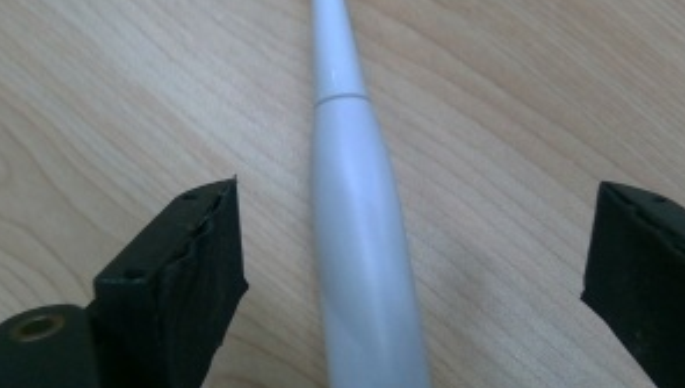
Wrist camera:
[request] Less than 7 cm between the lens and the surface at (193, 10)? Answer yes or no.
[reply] No
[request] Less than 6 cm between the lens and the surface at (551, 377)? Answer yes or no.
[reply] No
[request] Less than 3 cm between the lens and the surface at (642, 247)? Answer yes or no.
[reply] No
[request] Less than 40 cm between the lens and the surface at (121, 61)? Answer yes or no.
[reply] Yes
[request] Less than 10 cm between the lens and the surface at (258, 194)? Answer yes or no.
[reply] No
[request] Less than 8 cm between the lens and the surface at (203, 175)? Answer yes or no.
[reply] No
